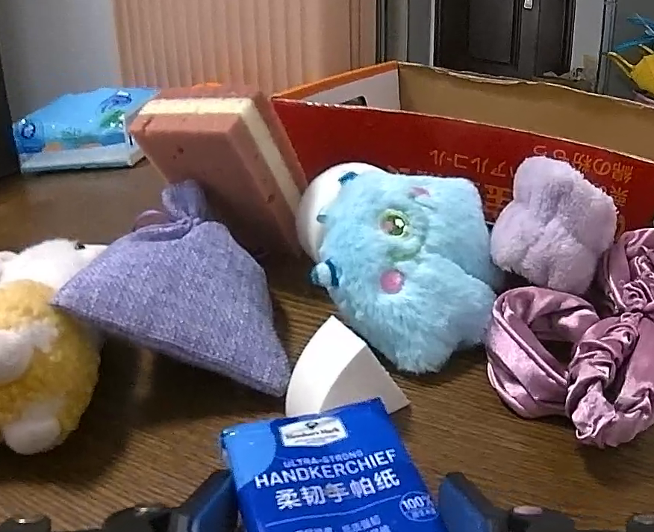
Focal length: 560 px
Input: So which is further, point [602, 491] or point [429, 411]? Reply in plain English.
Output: Point [429, 411], it's more distant.
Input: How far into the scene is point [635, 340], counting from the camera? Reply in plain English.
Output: 18.1 centimeters, roughly.
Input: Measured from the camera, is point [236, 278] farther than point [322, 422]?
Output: Yes
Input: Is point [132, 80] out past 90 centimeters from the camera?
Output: No
